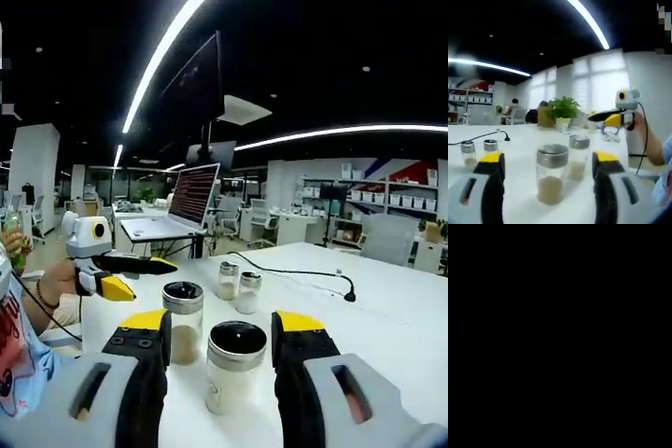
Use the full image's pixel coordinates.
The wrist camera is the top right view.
[request] So is the potted plant seen at [562, 112] further from the camera than 800 millimeters, would you say?
Options: No | Yes
[reply] Yes
[request] So is point [528, 189] further from the camera than 390 millimeters, would you say?
Options: Yes | No
[reply] No
[request] So is the plug seen at [507, 138] further from the camera than 200 millimeters, would you say?
Options: Yes | No
[reply] Yes
[request] So is point [577, 184] further from the camera than 80 millimeters, would you say?
Options: No | Yes
[reply] Yes
[request] So is point [532, 147] further from the camera than 600 millimeters, would you say?
Options: No | Yes
[reply] No
[request] So is point [548, 119] further from the camera than 1900 millimeters, would you say?
Options: Yes | No
[reply] No
[request] depth of point [529, 74]
Options: 4025 millimeters | 8189 millimeters
[reply] 4025 millimeters
